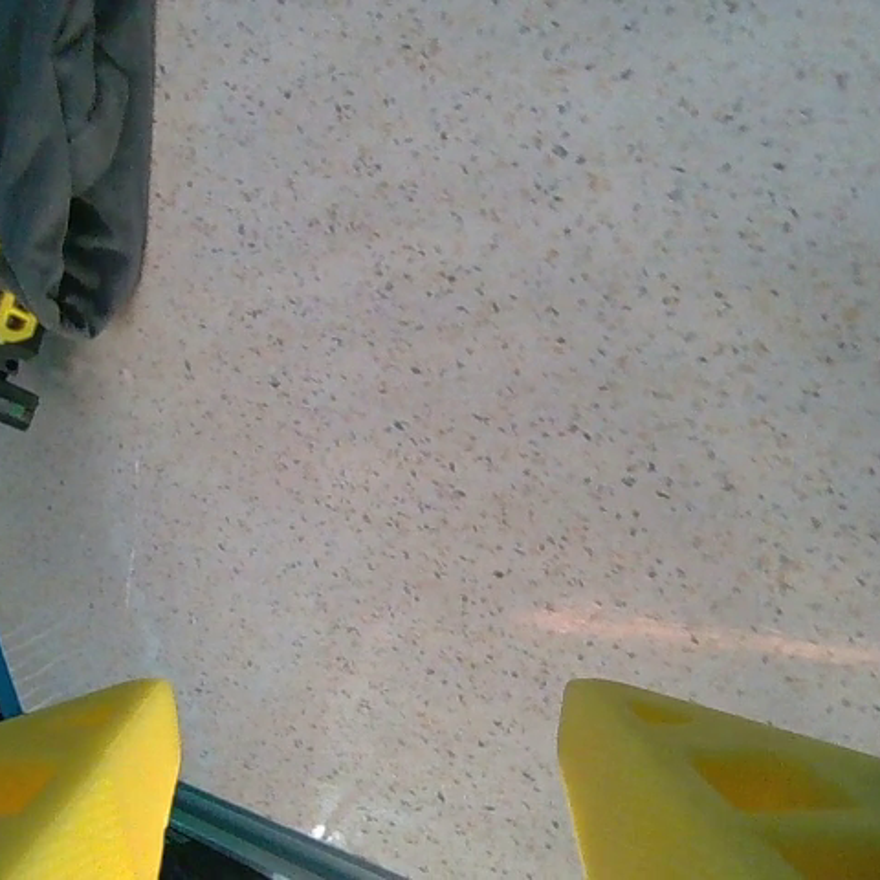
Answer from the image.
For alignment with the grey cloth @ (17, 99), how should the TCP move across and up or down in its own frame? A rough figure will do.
left: 7 inches; up: 3 inches
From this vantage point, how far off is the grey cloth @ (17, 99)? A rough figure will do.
about 13 inches
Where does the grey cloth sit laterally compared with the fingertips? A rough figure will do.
left: 7 inches
